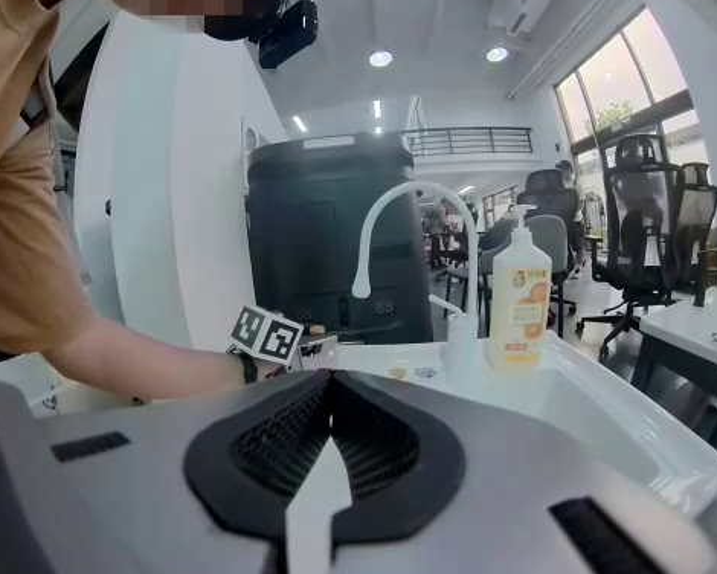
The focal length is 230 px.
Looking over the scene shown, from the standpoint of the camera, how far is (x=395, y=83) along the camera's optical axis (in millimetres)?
4107

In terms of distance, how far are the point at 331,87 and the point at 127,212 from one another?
225.57 inches

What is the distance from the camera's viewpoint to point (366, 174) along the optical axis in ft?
1.931

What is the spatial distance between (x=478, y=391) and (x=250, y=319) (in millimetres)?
408

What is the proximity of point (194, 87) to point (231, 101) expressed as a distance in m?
0.145

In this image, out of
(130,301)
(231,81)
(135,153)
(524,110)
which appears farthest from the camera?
(524,110)

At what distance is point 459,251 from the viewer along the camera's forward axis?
3.270m

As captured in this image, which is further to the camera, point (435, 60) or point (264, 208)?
point (435, 60)

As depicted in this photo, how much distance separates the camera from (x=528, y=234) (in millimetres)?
362

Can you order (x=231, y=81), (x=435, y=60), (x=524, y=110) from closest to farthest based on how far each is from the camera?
(x=231, y=81), (x=435, y=60), (x=524, y=110)

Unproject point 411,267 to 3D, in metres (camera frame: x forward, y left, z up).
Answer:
(0.653, -0.151, 0.053)

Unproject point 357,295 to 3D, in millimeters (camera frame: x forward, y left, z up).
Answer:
(358, 1, -13)

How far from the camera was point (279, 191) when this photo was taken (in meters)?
0.572

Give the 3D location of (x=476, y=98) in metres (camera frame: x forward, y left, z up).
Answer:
(4.203, -2.969, 4.398)

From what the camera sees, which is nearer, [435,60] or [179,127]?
[179,127]

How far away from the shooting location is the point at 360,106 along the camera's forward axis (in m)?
4.502

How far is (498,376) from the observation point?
1.326ft

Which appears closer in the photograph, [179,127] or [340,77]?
[179,127]

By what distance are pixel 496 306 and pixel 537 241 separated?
0.814 m

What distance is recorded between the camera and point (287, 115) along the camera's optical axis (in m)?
4.545

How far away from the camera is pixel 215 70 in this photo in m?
0.334

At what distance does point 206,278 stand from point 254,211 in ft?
0.922

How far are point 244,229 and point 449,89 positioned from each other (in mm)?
6358
